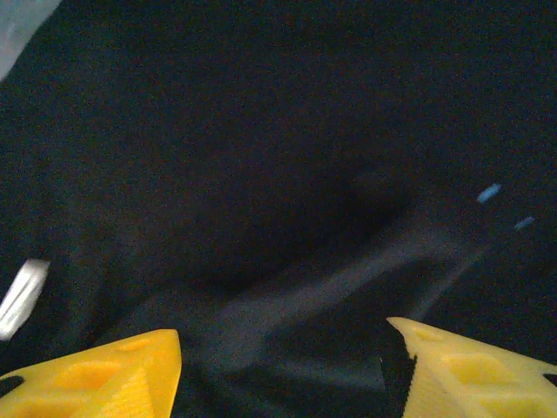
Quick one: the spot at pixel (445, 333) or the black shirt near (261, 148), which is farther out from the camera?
I think the black shirt near (261, 148).
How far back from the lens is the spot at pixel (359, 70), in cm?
14.5 centimeters from the camera.
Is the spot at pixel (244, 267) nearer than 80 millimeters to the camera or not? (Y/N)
N
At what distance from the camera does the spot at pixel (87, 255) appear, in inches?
That's 6.7 inches.
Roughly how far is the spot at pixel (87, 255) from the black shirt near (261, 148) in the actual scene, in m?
Roughly 0.103 meters.
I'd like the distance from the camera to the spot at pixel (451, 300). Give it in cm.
15.1 centimeters from the camera.
